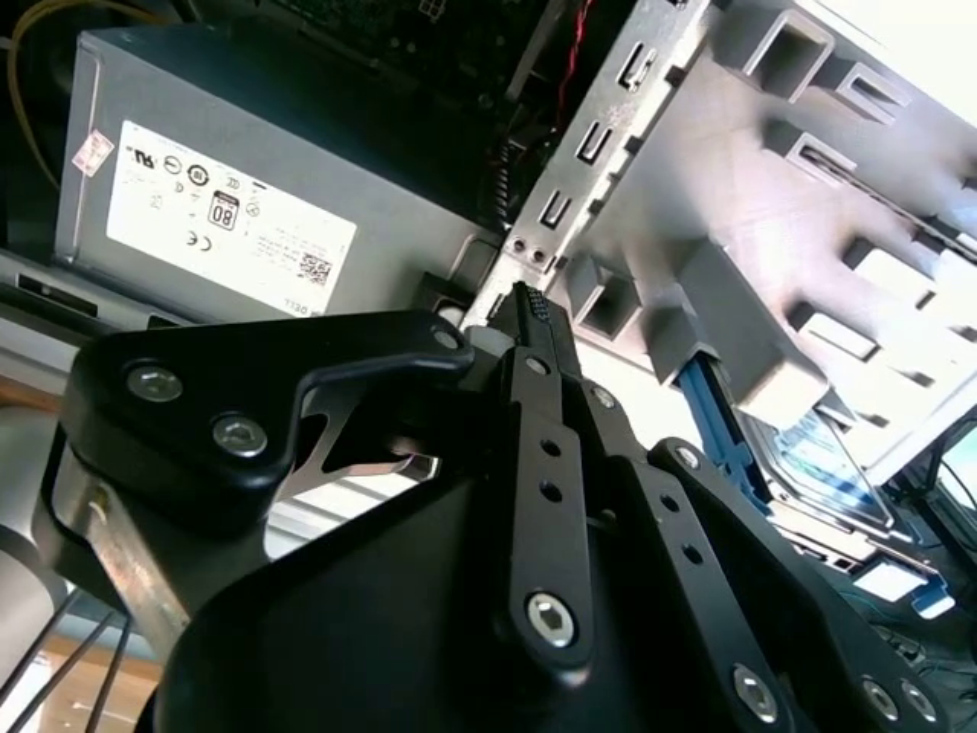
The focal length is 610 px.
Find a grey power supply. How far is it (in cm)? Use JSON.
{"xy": [249, 179], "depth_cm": 19.2}
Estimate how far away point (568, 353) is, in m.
0.14
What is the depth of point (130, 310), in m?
0.21
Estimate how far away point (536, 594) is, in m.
0.07
